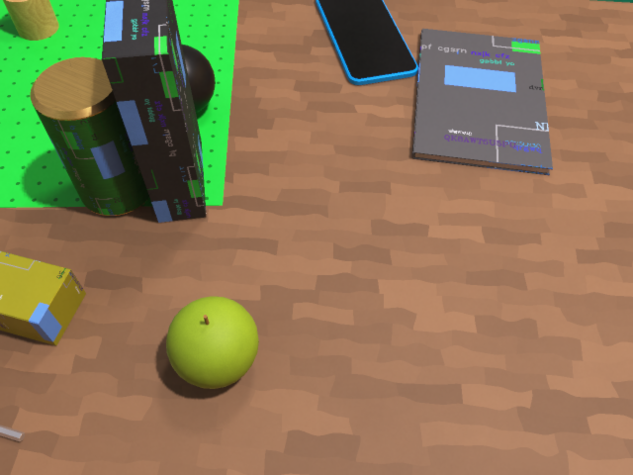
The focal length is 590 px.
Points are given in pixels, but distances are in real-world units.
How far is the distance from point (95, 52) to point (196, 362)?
407 mm

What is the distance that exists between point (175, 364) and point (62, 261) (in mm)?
160

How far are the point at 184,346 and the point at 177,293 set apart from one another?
0.298 feet

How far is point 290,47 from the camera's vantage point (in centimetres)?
64.3

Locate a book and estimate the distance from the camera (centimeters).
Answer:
(481, 103), 58.5 centimeters

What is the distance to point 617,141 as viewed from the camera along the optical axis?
572 millimetres

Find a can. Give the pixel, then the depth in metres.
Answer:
(89, 135), 0.426 metres

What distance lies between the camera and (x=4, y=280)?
1.404ft

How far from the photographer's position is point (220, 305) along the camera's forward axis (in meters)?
0.401

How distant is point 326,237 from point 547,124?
25.2 cm

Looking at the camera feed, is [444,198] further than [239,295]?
Yes

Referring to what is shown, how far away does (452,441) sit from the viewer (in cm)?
40.7

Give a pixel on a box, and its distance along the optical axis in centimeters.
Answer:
[156,103], 39.8 centimeters

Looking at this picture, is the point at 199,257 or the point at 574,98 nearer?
the point at 199,257

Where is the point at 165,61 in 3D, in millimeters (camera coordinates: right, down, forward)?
(-96, -111, 371)

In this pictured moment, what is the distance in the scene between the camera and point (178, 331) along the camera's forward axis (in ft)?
1.284

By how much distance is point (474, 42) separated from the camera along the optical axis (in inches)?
25.15

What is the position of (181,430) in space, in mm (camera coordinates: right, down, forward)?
(-94, 135, 408)

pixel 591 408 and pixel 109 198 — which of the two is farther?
pixel 109 198

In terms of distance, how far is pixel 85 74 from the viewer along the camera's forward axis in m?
0.431
